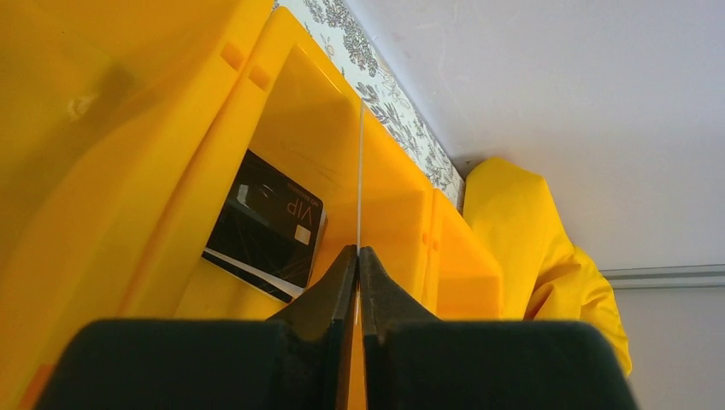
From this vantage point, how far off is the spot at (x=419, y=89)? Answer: 40.1 cm
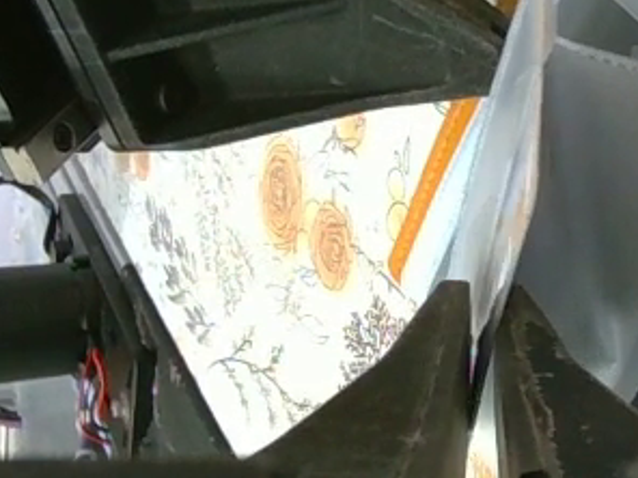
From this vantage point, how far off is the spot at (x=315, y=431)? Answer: 8.9 cm
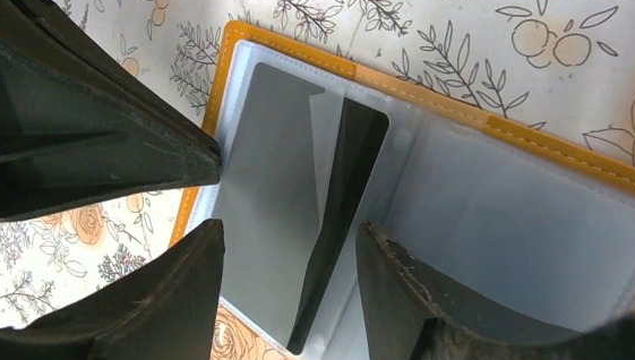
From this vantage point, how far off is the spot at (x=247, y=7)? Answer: 17.9 cm
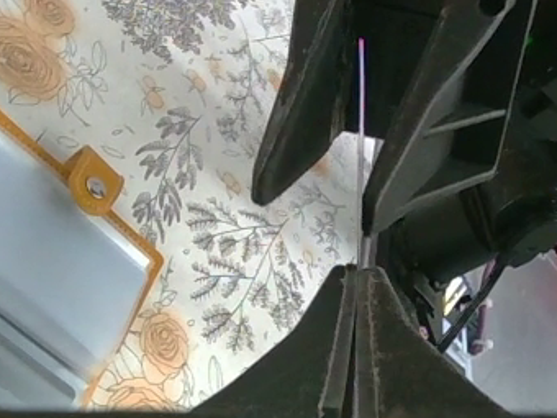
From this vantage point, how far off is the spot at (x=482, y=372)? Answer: 54.5 cm
